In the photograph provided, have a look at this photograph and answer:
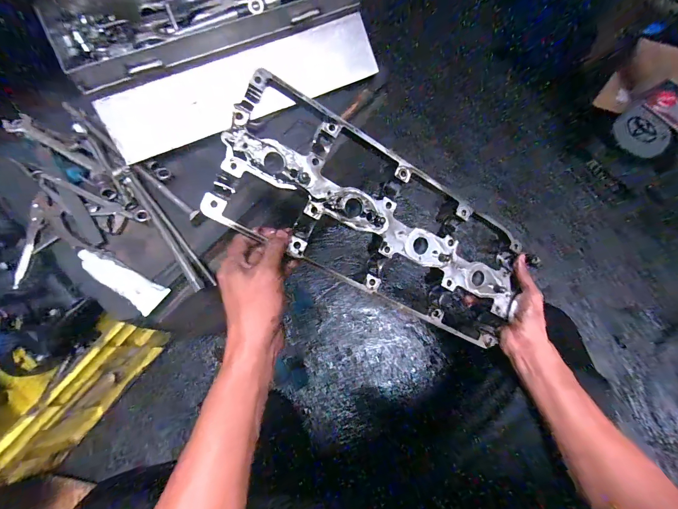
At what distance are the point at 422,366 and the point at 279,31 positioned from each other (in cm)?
72.4

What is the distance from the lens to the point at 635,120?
27.4cm

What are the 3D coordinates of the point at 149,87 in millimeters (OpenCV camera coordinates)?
(-310, -273, 508)

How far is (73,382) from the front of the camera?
0.57 m

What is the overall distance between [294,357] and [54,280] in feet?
1.53

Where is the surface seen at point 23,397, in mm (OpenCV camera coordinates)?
(-742, 337, 732)

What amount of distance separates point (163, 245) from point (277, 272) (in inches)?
10.87

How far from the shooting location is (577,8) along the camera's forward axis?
31.0 cm

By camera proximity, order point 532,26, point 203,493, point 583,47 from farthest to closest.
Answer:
1. point 532,26
2. point 583,47
3. point 203,493

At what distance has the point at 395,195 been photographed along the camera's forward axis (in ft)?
1.33

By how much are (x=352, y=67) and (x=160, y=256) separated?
463 mm

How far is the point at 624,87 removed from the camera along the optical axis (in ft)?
0.92

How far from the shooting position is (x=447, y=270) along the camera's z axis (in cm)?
41.9

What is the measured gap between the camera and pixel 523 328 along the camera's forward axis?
0.43 meters

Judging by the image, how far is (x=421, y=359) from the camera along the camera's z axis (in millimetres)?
733

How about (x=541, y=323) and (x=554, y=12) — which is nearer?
(x=554, y=12)

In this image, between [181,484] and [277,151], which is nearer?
[181,484]

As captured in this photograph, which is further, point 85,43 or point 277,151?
point 85,43

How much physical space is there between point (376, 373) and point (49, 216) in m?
0.69

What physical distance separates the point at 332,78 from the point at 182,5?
30.1 centimetres

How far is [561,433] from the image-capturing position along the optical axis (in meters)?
0.38

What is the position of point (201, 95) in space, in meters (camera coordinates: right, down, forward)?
(-0.227, -0.262, 0.515)

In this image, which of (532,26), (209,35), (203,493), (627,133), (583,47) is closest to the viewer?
(203,493)
